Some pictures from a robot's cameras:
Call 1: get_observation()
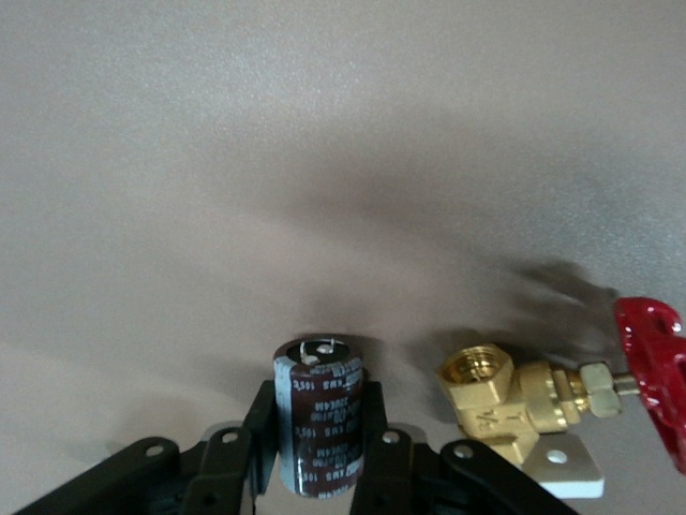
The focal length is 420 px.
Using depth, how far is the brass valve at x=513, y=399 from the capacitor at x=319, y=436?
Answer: Approx. 6.3 centimetres.
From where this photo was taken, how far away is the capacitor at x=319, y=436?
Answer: Approx. 13.0 centimetres.
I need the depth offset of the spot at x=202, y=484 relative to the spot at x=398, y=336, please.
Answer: Approx. -6.4 centimetres.
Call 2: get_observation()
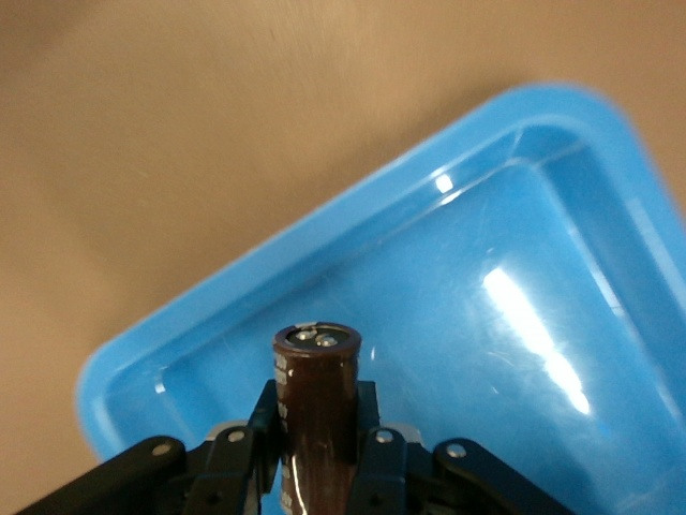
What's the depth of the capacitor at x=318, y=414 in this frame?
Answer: Approx. 12.6 centimetres.
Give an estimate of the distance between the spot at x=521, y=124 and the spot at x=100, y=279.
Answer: Approx. 20.8 centimetres.
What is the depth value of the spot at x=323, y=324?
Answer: Approx. 15.0 centimetres.
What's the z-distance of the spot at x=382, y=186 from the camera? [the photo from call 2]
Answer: Approx. 15.7 centimetres.
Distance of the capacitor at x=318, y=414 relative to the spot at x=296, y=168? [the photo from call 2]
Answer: Approx. 11.2 centimetres.
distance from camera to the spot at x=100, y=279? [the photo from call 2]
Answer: Approx. 21.1 centimetres.
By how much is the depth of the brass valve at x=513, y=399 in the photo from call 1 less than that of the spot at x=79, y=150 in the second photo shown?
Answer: 6.9 centimetres.
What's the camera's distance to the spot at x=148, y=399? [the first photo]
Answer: Approx. 17.1 centimetres.
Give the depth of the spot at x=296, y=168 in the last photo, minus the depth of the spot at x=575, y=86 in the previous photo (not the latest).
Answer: 6.3 centimetres.
